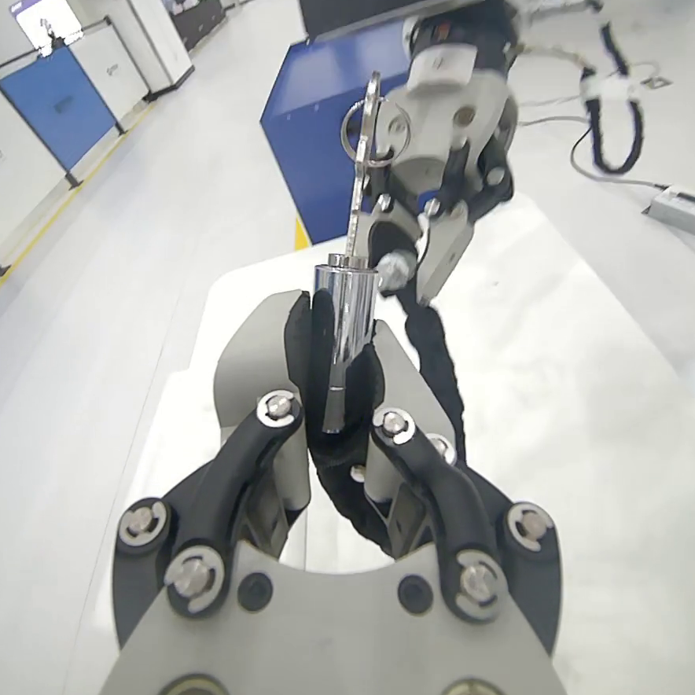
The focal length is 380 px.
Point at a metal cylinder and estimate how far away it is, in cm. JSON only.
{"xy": [347, 279], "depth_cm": 11.3}
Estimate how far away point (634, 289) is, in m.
1.157
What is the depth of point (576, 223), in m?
1.411
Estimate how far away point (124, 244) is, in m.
2.455
